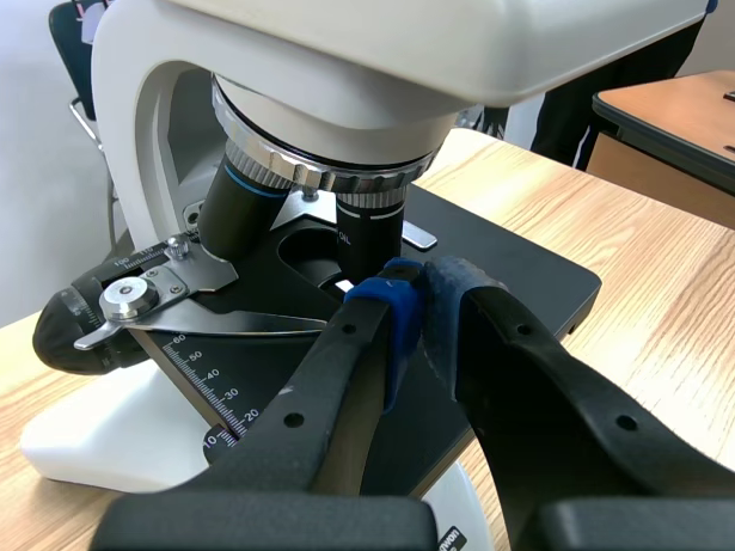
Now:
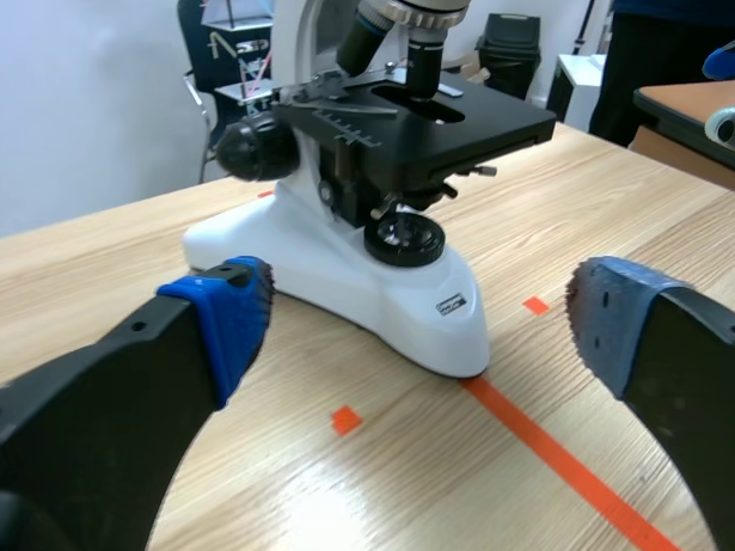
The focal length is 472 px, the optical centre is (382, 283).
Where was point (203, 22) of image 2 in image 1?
[84, 39]
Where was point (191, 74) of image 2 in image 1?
[78, 102]
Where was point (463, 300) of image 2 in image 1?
[462, 537]
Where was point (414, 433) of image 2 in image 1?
out of view
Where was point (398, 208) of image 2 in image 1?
hidden
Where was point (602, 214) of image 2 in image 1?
hidden
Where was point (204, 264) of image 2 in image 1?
[59, 476]
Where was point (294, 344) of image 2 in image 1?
out of view
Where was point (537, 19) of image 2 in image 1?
hidden
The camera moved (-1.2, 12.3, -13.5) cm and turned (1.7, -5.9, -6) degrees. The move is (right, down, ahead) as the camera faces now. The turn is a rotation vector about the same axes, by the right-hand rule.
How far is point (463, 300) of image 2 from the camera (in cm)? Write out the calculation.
Match in image 1: (462, 537)
Lens distortion: small
With the camera's turn undone = (462, 537) rotated by (-1.7, 5.9, 6) degrees = (486, 571)
Shift in y = 571 − 300 = 271 px
Pixels from centre = 571 − 283 = 288 px
Depth = (focal length × move down − pixels from centre × move ahead) ÷ shift = (472 × 12.3 − 288 × (-13.5)) ÷ 271 = (5805.6 − (-3888)) ÷ 271 = 9693.6 ÷ 271 = 35.8 cm
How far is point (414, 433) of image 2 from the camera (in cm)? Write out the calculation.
Match in image 1: out of view, so can't triangulate
Estimated depth ≈ 33.0 cm
